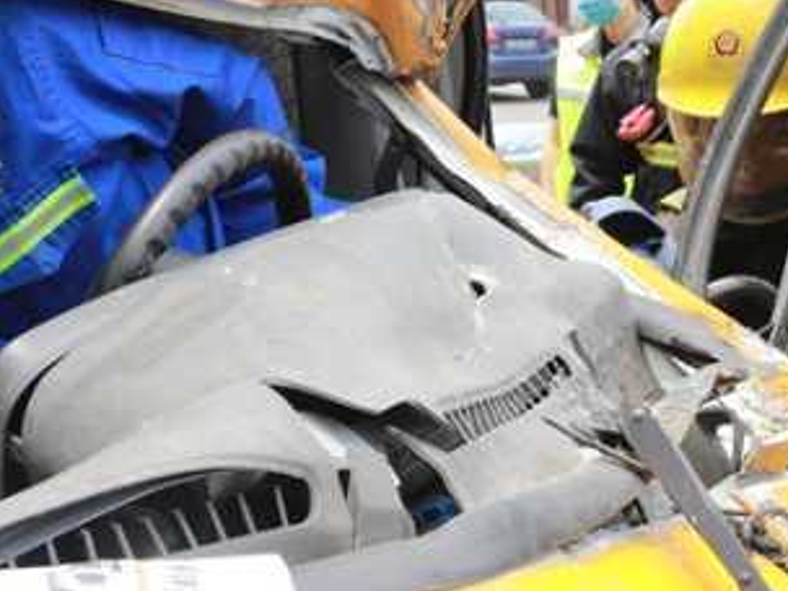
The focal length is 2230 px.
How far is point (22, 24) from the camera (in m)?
1.948
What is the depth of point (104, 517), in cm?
158.9
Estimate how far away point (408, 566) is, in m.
1.598
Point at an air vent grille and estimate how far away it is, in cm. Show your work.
Position in the image: (180, 522)
Opposite edges: (9, 563), (309, 496)
Span in the image = sqrt((309 - 9)**2 + (563 - 496)**2) = 307 px
Actual span ~ 22.6 cm
Distance = focal length * actual span / span in the image = 2230 * 22.6 / 307 = 164.2 cm
